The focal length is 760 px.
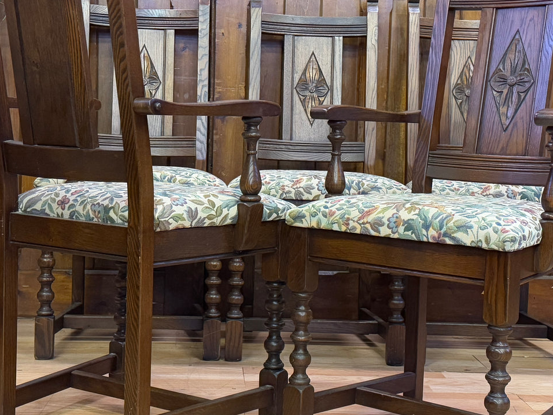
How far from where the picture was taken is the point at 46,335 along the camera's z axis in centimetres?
235

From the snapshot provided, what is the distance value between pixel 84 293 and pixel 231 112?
59.8 inches

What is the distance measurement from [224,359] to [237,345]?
0.08 m

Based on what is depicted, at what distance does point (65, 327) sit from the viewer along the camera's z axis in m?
2.63

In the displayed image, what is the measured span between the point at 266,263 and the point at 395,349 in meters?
0.86

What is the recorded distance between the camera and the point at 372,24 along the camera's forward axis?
275 centimetres

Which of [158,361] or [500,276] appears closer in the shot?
[500,276]

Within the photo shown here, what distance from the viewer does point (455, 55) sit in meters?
2.76

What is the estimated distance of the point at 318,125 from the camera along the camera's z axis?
278cm

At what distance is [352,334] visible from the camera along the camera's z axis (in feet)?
9.03

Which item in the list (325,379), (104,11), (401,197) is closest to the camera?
(401,197)

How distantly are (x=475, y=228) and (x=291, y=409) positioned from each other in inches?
24.2

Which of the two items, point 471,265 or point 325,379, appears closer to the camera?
point 471,265

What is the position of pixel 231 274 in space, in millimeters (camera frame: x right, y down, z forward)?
(-158, 234, 2695)

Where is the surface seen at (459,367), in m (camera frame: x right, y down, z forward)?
(0.57, 0.50, 2.41)

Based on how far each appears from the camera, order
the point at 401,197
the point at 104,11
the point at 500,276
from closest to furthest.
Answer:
the point at 500,276, the point at 401,197, the point at 104,11

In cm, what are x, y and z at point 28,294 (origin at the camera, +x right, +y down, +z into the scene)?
(-94, 33, 289)

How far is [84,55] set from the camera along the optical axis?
149cm

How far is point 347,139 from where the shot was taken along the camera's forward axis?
9.30 ft

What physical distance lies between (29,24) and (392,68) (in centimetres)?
167

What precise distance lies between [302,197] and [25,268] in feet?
3.92

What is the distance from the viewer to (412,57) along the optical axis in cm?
276

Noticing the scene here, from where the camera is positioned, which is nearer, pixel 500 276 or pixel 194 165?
pixel 500 276
